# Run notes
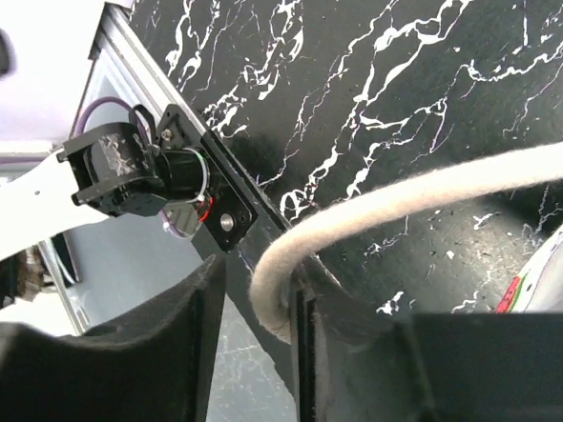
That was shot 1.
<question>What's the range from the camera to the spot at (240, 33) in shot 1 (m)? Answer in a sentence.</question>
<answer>The camera sees the spot at (240, 33) in shot 1 at a depth of 0.398 m.</answer>
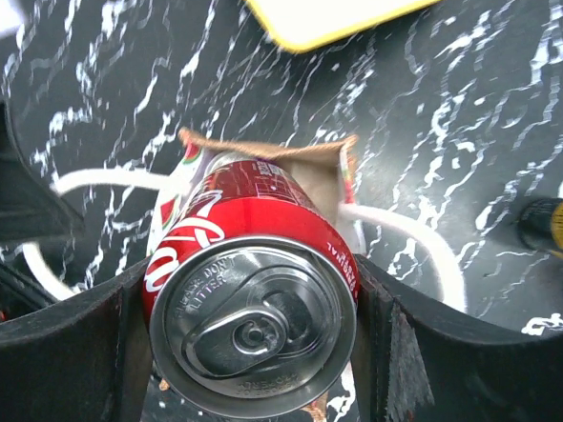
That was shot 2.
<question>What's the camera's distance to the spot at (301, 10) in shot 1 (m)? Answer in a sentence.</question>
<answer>The camera sees the spot at (301, 10) in shot 1 at a depth of 0.349 m.</answer>
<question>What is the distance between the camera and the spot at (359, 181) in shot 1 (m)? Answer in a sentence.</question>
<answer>The spot at (359, 181) in shot 1 sits 0.330 m from the camera.</answer>
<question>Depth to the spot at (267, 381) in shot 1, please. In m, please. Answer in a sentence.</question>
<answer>Measured from the camera, the spot at (267, 381) in shot 1 is 0.427 m away.</answer>
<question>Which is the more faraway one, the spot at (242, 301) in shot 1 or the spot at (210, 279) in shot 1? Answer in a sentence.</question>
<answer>Seen from the camera, of the spot at (242, 301) in shot 1 and the spot at (210, 279) in shot 1 the further one is the spot at (242, 301) in shot 1.</answer>
